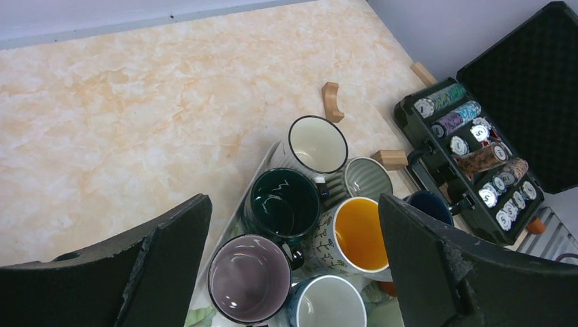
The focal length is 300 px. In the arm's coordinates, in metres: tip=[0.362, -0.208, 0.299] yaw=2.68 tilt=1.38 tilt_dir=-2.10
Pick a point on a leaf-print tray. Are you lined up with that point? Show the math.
Leaf-print tray: at (201, 303)
Going straight down, the gripper lands at: (221, 272)
Gap right in the image: about -0.019 m
Gap up in the image: about -0.035 m
Image right, in the arm's axes = (cos(yaw), sin(yaw)) = (cos(2.68), sin(2.68)) = (-0.895, 0.445)
Image up, in the arm's axes = (-sin(yaw), cos(yaw)) = (-0.445, -0.895)
Move = gap right * image right + gap up * image up = -0.019 * (-0.895, 0.445) + (-0.035) * (-0.445, -0.895) = (0.033, 0.023) m
Goal = tip + move = (0.362, -0.208) + (0.033, 0.023) = (0.395, -0.185) m
Distance to move = sqrt(0.033^2 + 0.023^2) = 0.040 m
Lined up (within 0.02 m)? 0.040 >= 0.02, so no
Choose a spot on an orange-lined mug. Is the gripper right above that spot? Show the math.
Orange-lined mug: at (356, 241)
Going straight down, the gripper lands at: (221, 272)
Gap right in the image: about 0.162 m
Gap up in the image: about 0.040 m
Image right, in the arm's axes = (cos(yaw), sin(yaw)) = (cos(2.68), sin(2.68)) = (-0.895, 0.445)
Image up, in the arm's axes = (-sin(yaw), cos(yaw)) = (-0.445, -0.895)
Move = gap right * image right + gap up * image up = 0.162 * (-0.895, 0.445) + 0.040 * (-0.445, -0.895) = (-0.163, 0.036) m
Goal = tip + move = (0.362, -0.208) + (-0.163, 0.036) = (0.199, -0.172) m
Distance to move = sqrt((-0.163)^2 + 0.036^2) = 0.167 m
Lined up (within 0.02 m)? 0.167 >= 0.02, so no
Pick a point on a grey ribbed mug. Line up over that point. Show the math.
Grey ribbed mug: at (362, 180)
Going straight down, the gripper lands at: (221, 272)
Gap right in the image: about 0.200 m
Gap up in the image: about 0.146 m
Image right, in the arm's axes = (cos(yaw), sin(yaw)) = (cos(2.68), sin(2.68)) = (-0.895, 0.445)
Image up, in the arm's axes = (-sin(yaw), cos(yaw)) = (-0.445, -0.895)
Move = gap right * image right + gap up * image up = 0.200 * (-0.895, 0.445) + 0.146 * (-0.445, -0.895) = (-0.244, -0.042) m
Goal = tip + move = (0.362, -0.208) + (-0.244, -0.042) = (0.118, -0.250) m
Distance to move = sqrt((-0.244)^2 + (-0.042)^2) = 0.248 m
Lined up before moving (within 0.02 m)? 0.248 >= 0.02, so no
